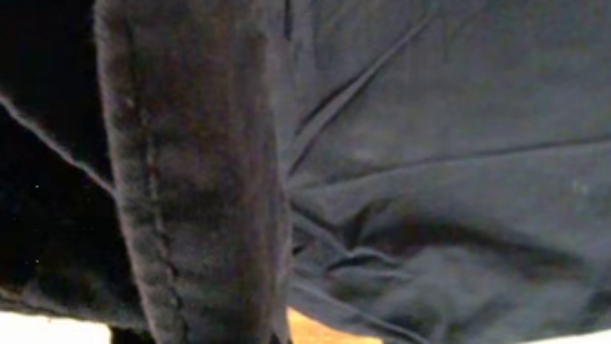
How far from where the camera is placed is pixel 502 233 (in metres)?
0.333

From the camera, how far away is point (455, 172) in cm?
32.3

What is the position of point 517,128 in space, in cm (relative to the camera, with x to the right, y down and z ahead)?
(10.6, -2.3, 31.5)

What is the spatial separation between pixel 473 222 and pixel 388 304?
0.065 metres

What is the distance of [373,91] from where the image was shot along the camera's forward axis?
0.309 m

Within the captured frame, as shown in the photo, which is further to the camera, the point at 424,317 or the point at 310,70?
the point at 424,317

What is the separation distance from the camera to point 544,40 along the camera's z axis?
0.305m

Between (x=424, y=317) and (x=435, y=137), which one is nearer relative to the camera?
(x=435, y=137)

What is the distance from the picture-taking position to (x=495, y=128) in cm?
31.5

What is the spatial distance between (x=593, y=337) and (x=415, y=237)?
4.65 inches

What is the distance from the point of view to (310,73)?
0.298 meters

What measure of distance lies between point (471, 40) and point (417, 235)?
10.6cm

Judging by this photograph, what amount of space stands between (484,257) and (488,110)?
0.264 ft

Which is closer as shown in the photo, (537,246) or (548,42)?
(548,42)

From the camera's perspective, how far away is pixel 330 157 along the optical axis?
31.5 centimetres

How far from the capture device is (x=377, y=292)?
0.340 metres

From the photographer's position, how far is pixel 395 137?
1.040ft

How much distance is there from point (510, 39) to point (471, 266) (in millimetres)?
122

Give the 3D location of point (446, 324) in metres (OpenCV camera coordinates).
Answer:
(0.078, 0.086, 0.351)

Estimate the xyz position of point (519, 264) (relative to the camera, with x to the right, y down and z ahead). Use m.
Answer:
(0.113, 0.049, 0.337)

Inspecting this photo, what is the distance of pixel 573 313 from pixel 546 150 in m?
0.098
